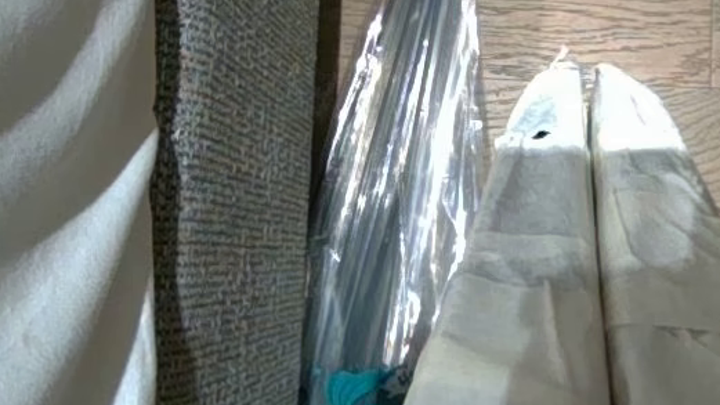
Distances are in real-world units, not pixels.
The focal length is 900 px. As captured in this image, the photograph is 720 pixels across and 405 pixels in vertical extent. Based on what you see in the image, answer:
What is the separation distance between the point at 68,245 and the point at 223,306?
0.12 m

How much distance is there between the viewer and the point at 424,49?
0.61 m

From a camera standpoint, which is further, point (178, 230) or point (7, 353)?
point (178, 230)

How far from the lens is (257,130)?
0.41m

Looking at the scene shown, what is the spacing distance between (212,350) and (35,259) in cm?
13.3

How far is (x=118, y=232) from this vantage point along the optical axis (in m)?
0.29

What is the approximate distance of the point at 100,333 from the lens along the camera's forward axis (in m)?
0.28

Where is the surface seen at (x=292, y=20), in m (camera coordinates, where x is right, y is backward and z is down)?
(-0.033, -0.466, -0.094)

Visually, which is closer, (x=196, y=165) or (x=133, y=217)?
(x=133, y=217)

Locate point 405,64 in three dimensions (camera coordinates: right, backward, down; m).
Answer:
(0.032, -0.612, -0.095)

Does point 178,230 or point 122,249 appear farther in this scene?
point 178,230

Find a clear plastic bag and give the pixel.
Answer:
[401, 115]

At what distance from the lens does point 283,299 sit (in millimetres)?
471

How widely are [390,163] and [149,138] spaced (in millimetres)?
296

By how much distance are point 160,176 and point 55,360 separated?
0.319 ft

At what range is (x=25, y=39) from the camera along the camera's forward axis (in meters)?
0.23

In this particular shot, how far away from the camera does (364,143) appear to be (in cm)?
60.3

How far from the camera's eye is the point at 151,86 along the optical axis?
0.32 metres
